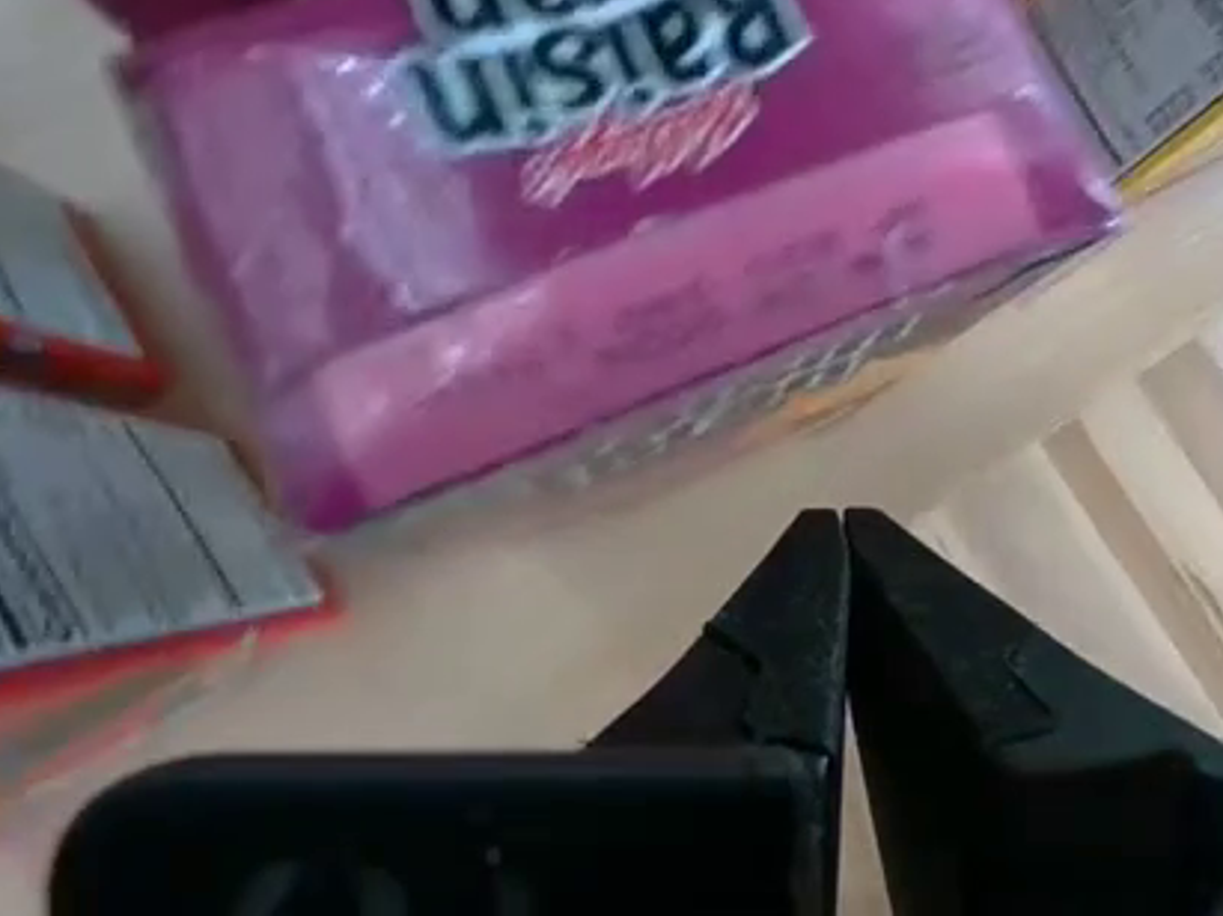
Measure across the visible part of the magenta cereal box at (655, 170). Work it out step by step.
Physical size ≈ 6.4 cm
Edges: (222, 312), (1034, 48)
Size in pixels = sqrt((1034 - 222)^2 + (312 - 48)^2) = 854 px
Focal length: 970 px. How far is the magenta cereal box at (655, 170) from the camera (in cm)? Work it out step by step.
Distance from the camera = focal length * physical size / size in pixels = 970 * 6.4 / 854 = 7.3 cm
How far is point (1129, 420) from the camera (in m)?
0.353
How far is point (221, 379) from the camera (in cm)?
18.4
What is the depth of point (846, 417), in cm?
19.4
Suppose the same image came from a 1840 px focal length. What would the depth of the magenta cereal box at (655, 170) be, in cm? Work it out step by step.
Distance from the camera = focal length * physical size / size in pixels = 1840 * 6.4 / 854 = 13.8 cm
